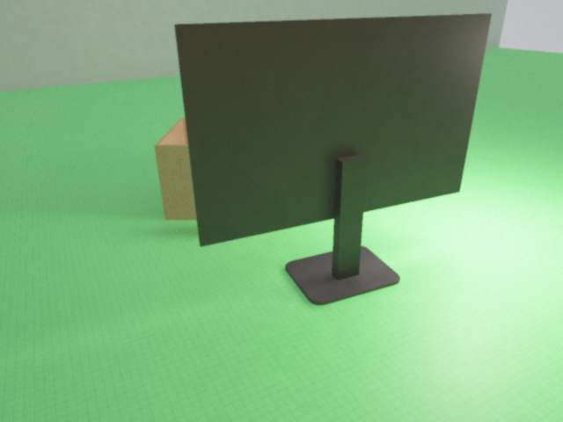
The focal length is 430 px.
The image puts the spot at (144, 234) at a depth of 1159 mm.
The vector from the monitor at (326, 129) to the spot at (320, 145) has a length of 31 mm.
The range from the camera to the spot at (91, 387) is 698 mm.
